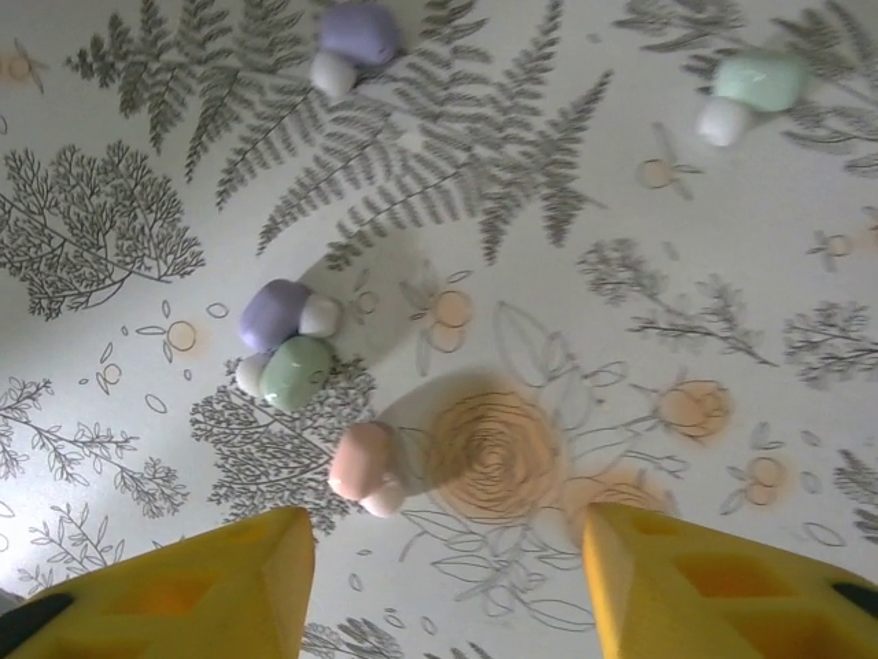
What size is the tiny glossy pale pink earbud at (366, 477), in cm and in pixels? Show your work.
Actual span ≈ 2.4 cm
Edge pixels: (366, 423), (366, 510)
Span in pixels = 510 − 423 = 87 px
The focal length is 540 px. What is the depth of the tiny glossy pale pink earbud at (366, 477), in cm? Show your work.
Depth = focal length × actual span / span in pixels = 540 × 2.4 / 87 = 14.9 cm
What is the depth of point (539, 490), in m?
0.152
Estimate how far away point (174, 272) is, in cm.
16.0
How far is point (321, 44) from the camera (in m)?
0.142
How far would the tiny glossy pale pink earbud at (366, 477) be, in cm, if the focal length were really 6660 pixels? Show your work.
Depth = focal length × actual span / span in pixels = 6660 × 2.4 / 87 = 183.7 cm
